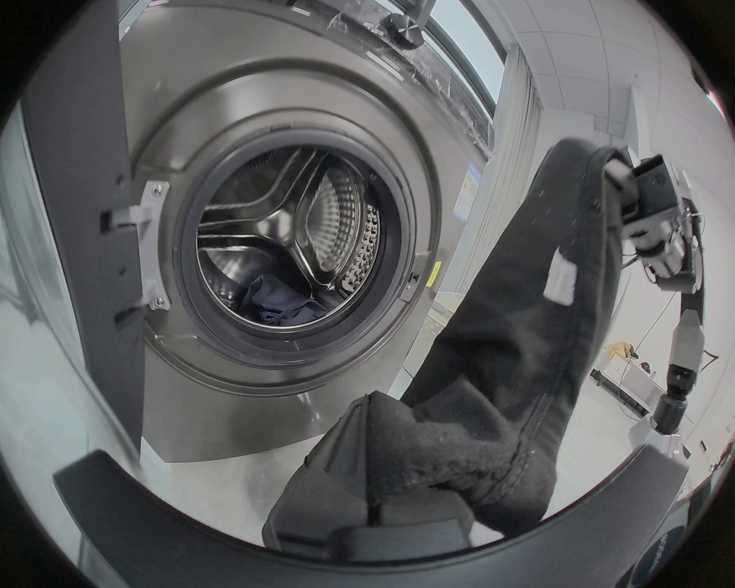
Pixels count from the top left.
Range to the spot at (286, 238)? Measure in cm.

47.3 cm from the camera.

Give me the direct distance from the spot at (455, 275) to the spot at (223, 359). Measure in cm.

Looks like 163.6 cm.

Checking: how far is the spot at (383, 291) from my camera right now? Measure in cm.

That's 35.3 cm.

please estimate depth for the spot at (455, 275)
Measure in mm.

That's 1554 mm.

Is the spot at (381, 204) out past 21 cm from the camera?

yes

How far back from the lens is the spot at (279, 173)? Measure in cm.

It's 39.9 cm away.

